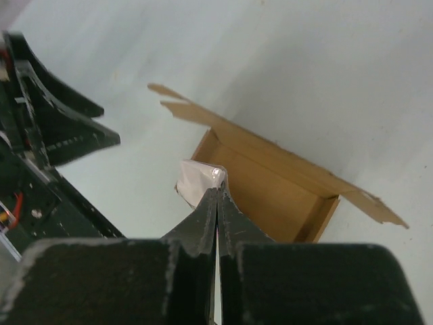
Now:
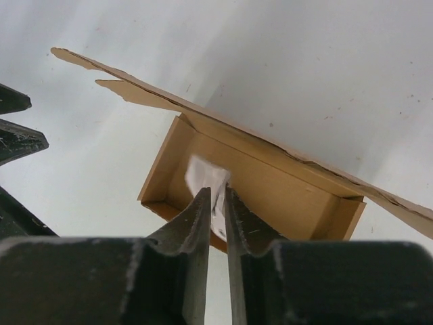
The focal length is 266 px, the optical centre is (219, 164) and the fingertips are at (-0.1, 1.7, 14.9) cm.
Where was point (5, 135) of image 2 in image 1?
[98, 133]
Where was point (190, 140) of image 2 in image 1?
[214, 149]
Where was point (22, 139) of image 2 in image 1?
[108, 138]
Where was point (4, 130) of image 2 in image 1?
[99, 130]
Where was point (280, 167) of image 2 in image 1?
[280, 173]
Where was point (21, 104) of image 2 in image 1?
[98, 113]
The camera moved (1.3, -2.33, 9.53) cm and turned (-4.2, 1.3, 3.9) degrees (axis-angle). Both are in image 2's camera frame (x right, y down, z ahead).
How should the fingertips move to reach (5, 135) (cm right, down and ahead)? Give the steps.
Same point in image 1: (98, 133)
Lens distortion: small
Corrected for the turn = (98, 133) rotated by (4.2, -1.3, -3.9) degrees = (87, 121)
Parallax in x = 87 - 5 = 82 px
Pixels from centre = 87 - 219 = -132 px
Depth = (focal length · move right - pixels from centre · move ahead) / parallax = (266 · 1.3 - (-132) · 9.53) / 82 = (345.8 - (-1257.96)) / 82 = 1603.76 / 82 = 19.6 cm
Right of the camera ≈ -16.1 cm
Down from the camera ≈ -2.2 cm
Offset = (right, down, depth) - fingertips = (-16.1, -2.2, 19.6) - (-0.1, 1.7, 14.9) = (-16.0, -3.9, 4.7) cm
Would closing now pinch that exact spot? no
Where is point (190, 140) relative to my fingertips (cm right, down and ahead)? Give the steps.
Same point in image 1: (214, 149)
Lens distortion: small
Corrected for the turn = (214, 149) rotated by (4.2, -1.3, -3.9) degrees = (206, 130)
Parallax in x = 206 - 190 = 16 px
Pixels from centre = 206 - 219 = -13 px
Depth = (focal length · move right - pixels from centre · move ahead) / parallax = (266 · 1.3 - (-13) · 9.53) / 16 = (345.8 - (-123.89)) / 16 = 469.69 / 16 = 29.4 cm
Right of the camera = (x - centre x) · depth / focal length = (190 - 219) · 29.4 / 266 = -3.2 cm
Down from the camera = (y - centre y) · depth / focal length = (140 - 164) · 29.4 / 266 = -2.7 cm
Offset = (right, down, depth) - fingertips = (-3.2, -2.7, 29.4) - (-0.1, 1.7, 14.9) = (-3.1, -4.4, 14.5) cm
Would closing now pinch that exact spot? no
